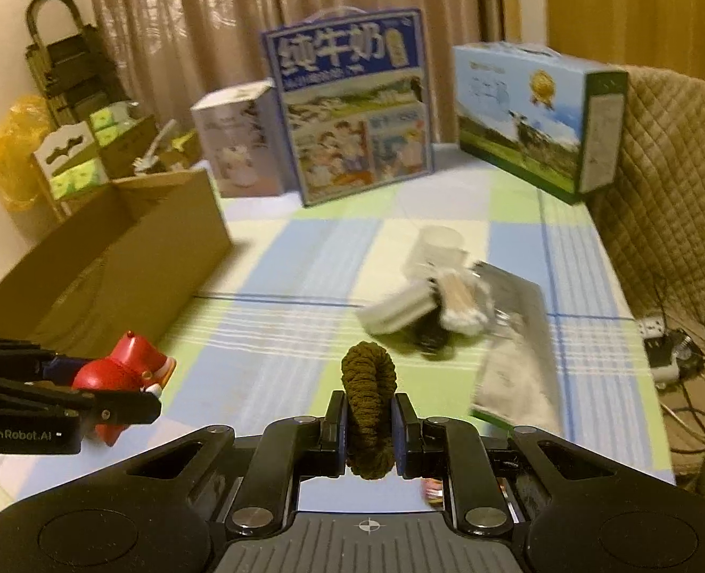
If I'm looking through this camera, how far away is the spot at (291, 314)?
approx. 43.5 cm

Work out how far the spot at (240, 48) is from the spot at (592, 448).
approx. 180.8 cm

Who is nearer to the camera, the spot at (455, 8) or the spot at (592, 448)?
the spot at (592, 448)

